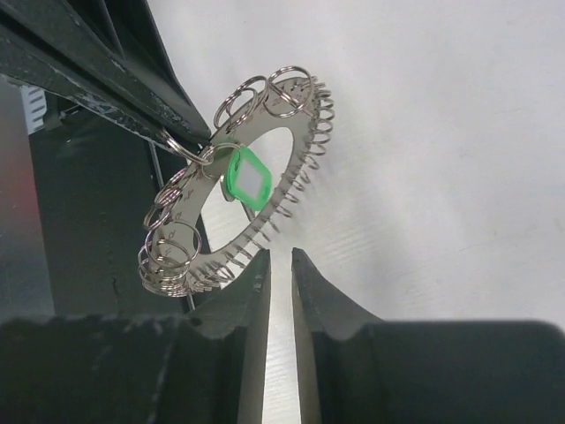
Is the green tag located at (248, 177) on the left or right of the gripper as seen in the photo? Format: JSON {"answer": "left"}
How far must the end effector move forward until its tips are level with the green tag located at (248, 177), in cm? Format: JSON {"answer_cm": 2.4}
